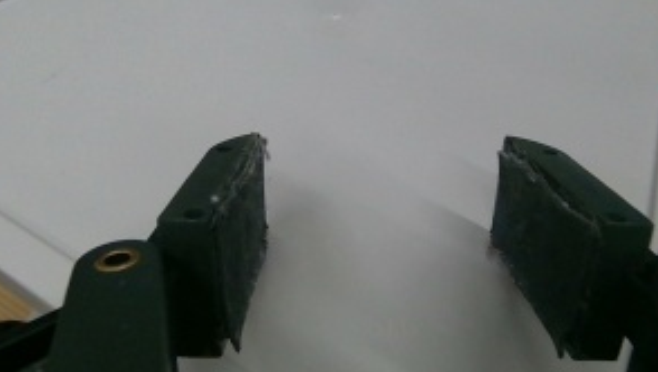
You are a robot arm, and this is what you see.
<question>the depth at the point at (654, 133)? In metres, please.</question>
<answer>About 0.137 metres.</answer>
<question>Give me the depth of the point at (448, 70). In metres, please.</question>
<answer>The camera is 0.158 metres from the point at (448, 70).</answer>
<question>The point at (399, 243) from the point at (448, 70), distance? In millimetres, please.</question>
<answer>It's about 72 millimetres.</answer>
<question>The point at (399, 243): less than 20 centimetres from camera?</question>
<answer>Yep.</answer>
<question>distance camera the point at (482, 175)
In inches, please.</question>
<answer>The point at (482, 175) sits about 5.0 inches away.</answer>
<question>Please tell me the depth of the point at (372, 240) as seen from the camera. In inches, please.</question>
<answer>The point at (372, 240) sits about 4.5 inches away.</answer>
